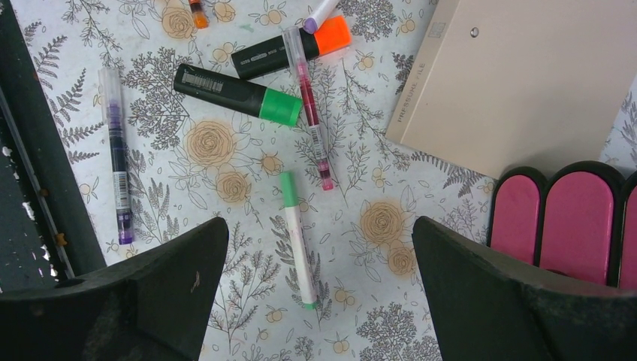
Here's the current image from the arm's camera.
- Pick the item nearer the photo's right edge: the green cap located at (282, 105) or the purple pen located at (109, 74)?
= the green cap
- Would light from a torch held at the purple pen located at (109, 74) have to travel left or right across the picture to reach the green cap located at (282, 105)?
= right
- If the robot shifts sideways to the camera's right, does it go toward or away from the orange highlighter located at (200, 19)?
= away from
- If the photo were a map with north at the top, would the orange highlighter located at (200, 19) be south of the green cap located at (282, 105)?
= no
